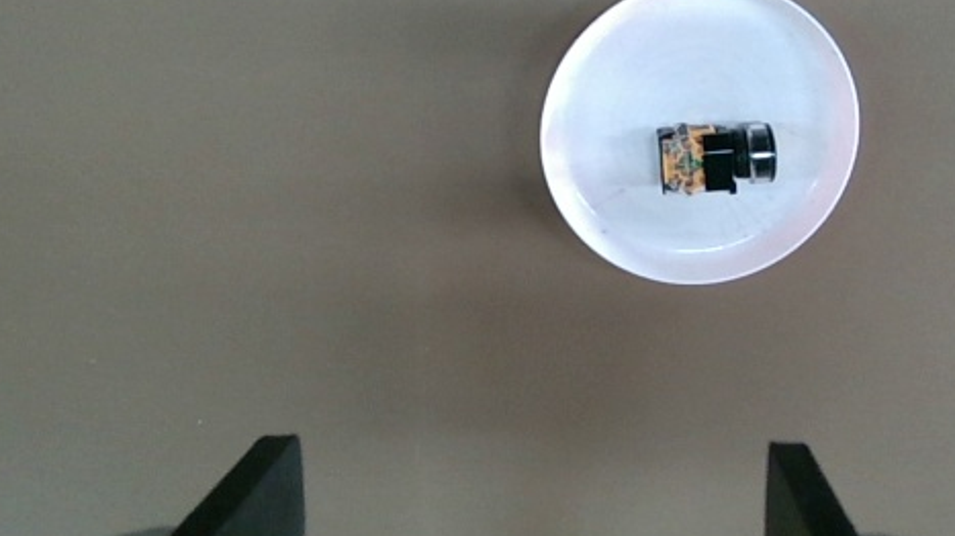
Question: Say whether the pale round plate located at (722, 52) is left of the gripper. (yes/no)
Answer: No

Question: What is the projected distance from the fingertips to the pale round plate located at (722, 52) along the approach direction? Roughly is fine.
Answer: 31 centimeters

